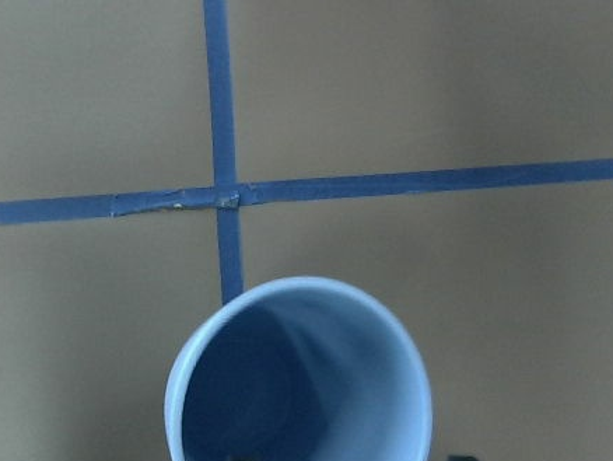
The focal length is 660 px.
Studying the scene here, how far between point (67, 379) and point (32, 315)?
0.108ft

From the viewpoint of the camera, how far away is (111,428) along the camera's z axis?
300 millimetres

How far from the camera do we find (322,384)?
285 mm

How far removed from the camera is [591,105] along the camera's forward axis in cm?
34.1

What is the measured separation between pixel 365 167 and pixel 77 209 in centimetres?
13.8

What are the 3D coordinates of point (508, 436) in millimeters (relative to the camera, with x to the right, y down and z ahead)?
(102, 104, 326)

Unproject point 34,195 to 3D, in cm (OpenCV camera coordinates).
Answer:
(-12.5, -1.6, 30.1)

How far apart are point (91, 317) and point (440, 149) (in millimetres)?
186

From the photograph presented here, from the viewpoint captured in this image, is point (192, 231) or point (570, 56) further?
point (570, 56)

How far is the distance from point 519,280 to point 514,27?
0.129m

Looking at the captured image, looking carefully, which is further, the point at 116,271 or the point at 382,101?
the point at 382,101

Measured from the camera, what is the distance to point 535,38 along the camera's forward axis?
0.338 meters

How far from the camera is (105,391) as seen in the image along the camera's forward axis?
300 millimetres

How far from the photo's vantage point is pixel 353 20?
326 mm

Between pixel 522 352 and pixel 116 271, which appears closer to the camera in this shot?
pixel 116 271

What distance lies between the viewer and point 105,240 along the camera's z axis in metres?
0.303

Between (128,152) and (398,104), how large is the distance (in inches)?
5.22

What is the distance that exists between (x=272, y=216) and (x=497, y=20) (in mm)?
152

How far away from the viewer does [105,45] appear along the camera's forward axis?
1.014 ft

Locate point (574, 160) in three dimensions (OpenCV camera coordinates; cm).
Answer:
(13.8, -3.6, 33.7)

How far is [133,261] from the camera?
30.4 centimetres
